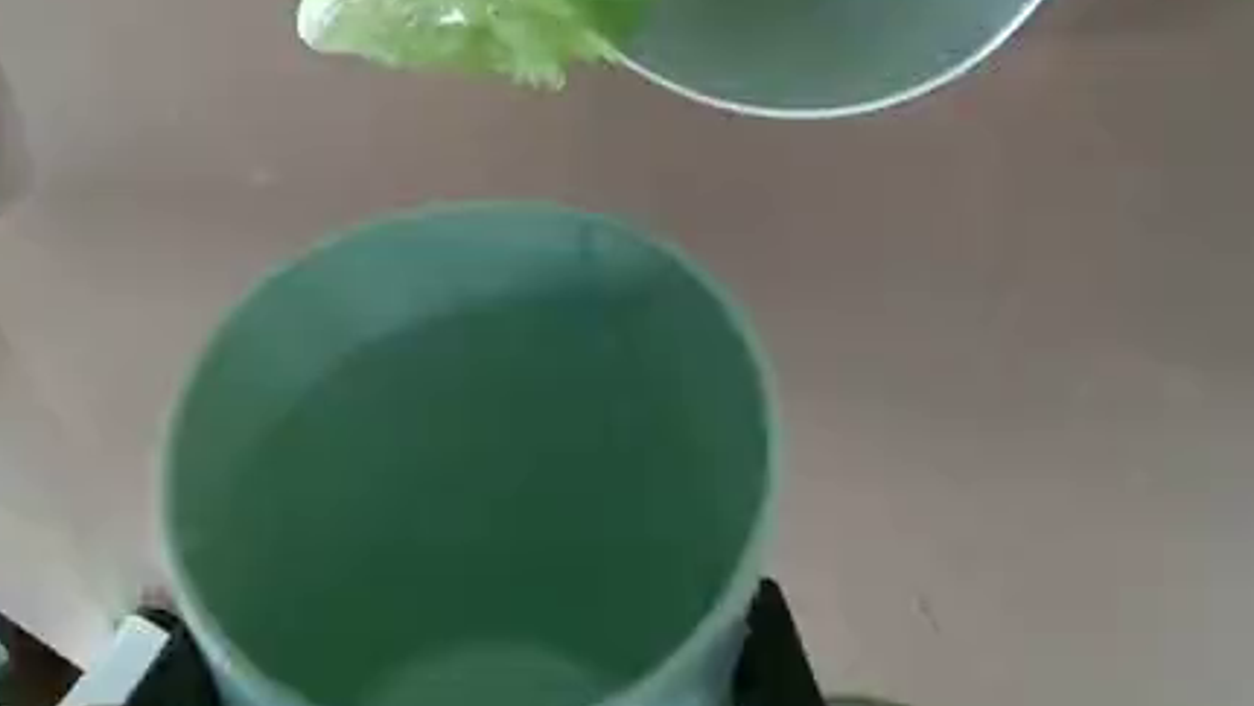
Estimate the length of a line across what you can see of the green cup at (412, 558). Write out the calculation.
Real size ≈ 5.9 cm
Opposite edges: (167, 558), (759, 558)
Apparent size = 759 − 167 = 592 px
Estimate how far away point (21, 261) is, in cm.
60.3
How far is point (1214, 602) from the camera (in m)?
0.279
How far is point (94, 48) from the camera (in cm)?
43.9
